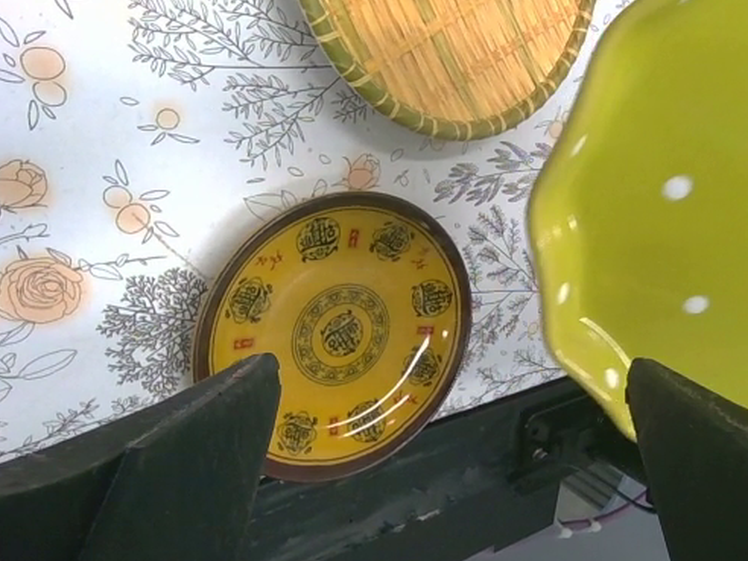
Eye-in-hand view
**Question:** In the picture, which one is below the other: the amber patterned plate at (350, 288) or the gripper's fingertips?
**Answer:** the gripper's fingertips

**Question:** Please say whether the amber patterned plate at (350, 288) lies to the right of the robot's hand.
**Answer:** nope

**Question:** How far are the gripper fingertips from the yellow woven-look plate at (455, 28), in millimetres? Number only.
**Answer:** 206

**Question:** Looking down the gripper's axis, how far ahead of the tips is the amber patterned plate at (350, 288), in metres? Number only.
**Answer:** 0.12

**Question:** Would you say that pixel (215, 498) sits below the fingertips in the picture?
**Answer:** yep

